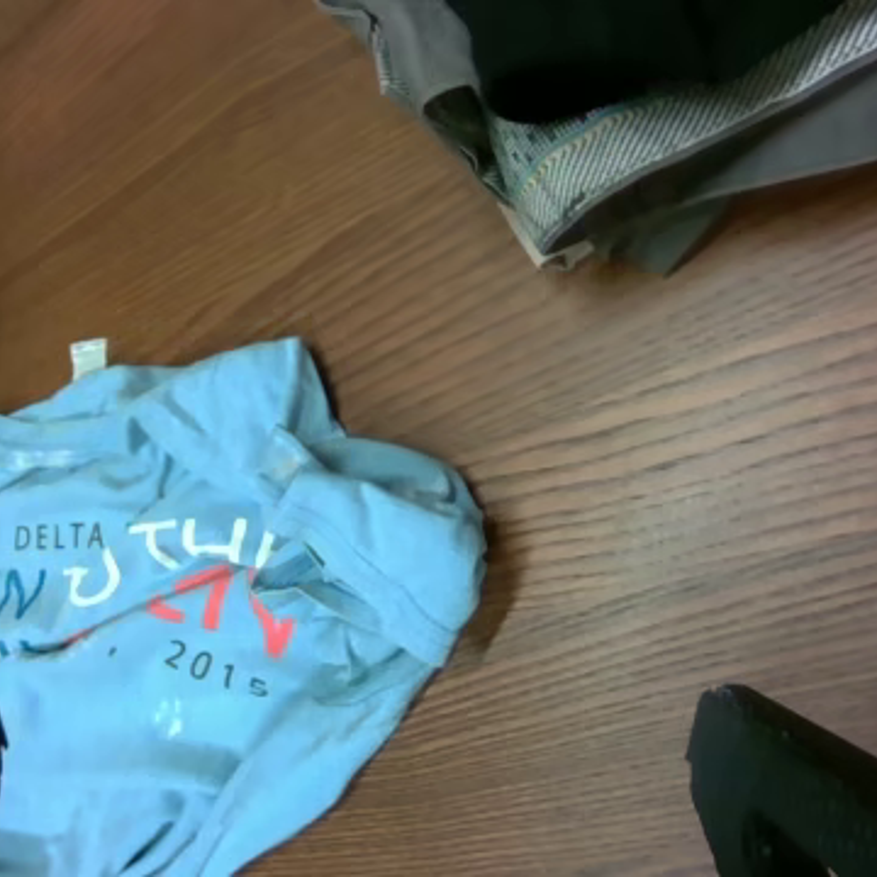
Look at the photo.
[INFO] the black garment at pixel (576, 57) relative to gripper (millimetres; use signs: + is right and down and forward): (59, -76, 155)
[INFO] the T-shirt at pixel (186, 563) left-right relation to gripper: left
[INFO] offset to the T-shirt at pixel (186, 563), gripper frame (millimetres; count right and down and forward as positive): (-79, 148, 255)
